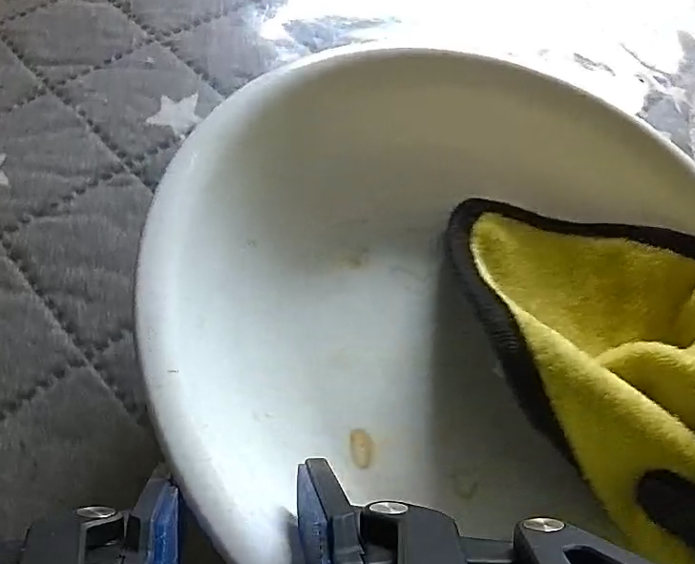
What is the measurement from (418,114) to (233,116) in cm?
6.9

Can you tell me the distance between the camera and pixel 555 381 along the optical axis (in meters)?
0.18

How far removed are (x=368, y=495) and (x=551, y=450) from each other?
6.0 cm

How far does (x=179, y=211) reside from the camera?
0.17 metres

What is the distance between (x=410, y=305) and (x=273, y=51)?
5.50 inches

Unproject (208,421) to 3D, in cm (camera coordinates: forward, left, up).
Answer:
(14.4, 2.8, -2.9)

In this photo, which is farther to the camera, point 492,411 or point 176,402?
point 492,411

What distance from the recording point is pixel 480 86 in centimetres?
23.5

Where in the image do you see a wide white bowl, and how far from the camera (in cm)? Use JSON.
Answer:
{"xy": [339, 215], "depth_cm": 21.4}

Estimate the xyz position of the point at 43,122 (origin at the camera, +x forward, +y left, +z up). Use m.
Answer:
(0.242, 0.111, 0.060)

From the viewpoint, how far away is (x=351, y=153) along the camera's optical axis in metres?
0.22

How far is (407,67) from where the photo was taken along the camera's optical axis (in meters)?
0.23

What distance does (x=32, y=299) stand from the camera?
0.20 meters

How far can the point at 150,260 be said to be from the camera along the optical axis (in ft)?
0.51

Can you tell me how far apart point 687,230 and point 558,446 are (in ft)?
0.38

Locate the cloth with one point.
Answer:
[654, 339]

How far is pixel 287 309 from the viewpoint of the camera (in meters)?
0.19

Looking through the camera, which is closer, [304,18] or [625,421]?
[625,421]

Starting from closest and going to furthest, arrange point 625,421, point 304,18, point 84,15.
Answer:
point 625,421, point 84,15, point 304,18
